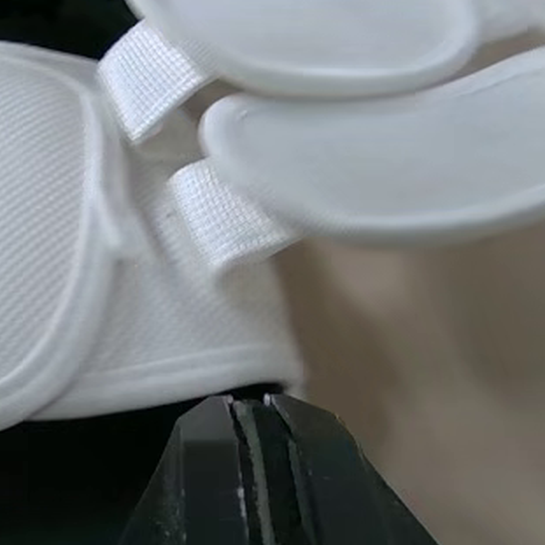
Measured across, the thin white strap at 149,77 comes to 1.6 cm.
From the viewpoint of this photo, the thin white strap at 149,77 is 12.4 cm away.
